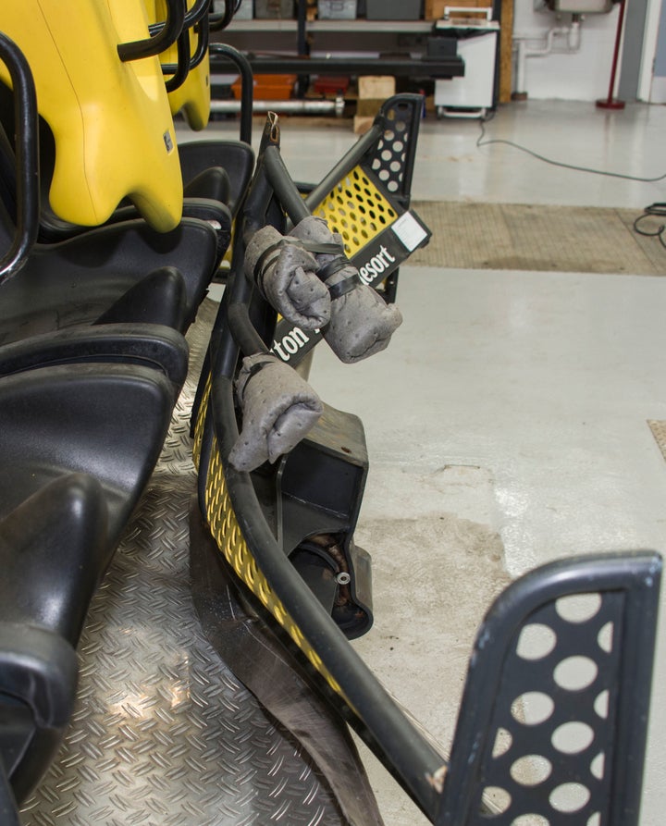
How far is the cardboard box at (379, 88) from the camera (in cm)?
528.1
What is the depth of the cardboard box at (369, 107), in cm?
525.8
